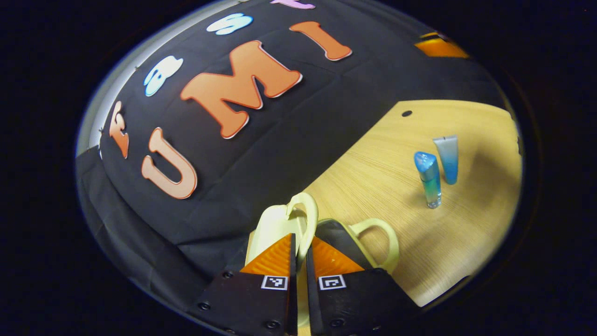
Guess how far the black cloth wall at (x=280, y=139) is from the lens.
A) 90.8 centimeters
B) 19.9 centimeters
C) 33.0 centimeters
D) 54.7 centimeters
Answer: D
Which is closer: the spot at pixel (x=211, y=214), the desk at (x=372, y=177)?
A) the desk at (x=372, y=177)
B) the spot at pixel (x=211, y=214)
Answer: A
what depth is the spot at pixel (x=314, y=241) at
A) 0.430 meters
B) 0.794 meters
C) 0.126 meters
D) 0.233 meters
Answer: C
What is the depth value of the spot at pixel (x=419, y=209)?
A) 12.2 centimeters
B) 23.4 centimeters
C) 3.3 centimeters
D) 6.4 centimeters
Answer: B
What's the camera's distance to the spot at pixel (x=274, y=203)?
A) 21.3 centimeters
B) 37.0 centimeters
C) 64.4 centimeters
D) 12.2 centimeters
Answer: C
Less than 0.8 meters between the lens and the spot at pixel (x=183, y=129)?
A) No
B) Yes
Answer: B
